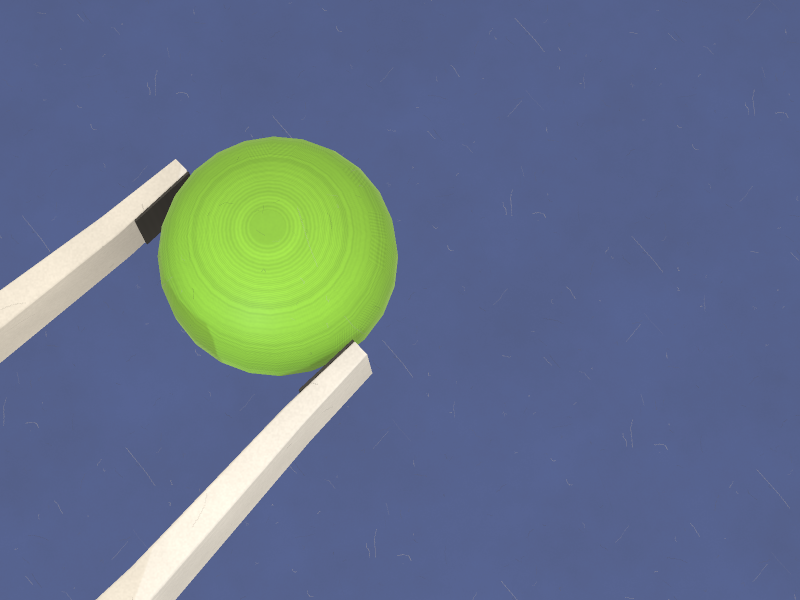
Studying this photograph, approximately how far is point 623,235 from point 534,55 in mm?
129

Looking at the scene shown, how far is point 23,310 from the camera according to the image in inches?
31.78

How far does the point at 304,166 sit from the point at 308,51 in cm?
102.2

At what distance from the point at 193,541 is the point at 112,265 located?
8.7 centimetres

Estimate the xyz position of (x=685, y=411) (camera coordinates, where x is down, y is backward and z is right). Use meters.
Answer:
(0.063, -1.717, 0.162)

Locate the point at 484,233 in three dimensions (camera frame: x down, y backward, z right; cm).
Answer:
(-3.9, -176.2, 4.9)

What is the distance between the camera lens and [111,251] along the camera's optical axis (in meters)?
0.819

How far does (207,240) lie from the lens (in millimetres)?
789

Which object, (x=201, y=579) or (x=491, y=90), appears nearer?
(x=201, y=579)

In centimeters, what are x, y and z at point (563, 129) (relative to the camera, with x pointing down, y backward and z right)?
(-10.1, -178.9, 9.7)

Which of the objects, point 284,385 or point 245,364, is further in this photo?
point 284,385

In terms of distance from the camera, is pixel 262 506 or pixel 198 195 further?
pixel 262 506

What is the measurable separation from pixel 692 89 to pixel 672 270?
0.392 feet

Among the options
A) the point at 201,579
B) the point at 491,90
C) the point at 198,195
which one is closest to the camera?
the point at 198,195

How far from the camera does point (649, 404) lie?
171.8 cm

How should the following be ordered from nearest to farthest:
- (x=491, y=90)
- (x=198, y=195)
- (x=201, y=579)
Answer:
(x=198, y=195)
(x=201, y=579)
(x=491, y=90)

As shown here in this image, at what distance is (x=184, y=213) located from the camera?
0.797 m

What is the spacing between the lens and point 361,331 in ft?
2.634

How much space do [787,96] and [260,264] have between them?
1.054 m

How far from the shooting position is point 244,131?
5.868ft

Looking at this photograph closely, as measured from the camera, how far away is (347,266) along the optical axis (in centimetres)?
78.9

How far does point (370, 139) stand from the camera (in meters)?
1.786

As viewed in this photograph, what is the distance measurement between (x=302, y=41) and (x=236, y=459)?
3.405ft
